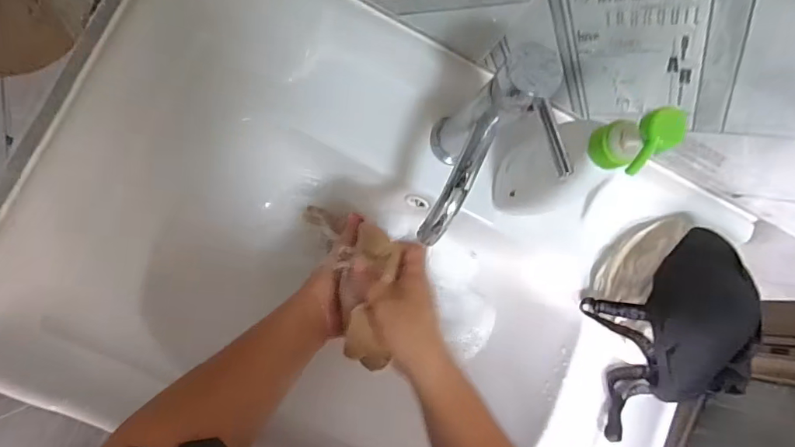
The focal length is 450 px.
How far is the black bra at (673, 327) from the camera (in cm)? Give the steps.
Edge pixels: (622, 235), (620, 440)
Actual size ≈ 22.1 cm
Size in pixels = √((622 - 620)² + (440 - 235)²) = 205 px
Depth = focal length · actual size / size in pixels = 450 · 22.1 / 205 = 48.5 cm
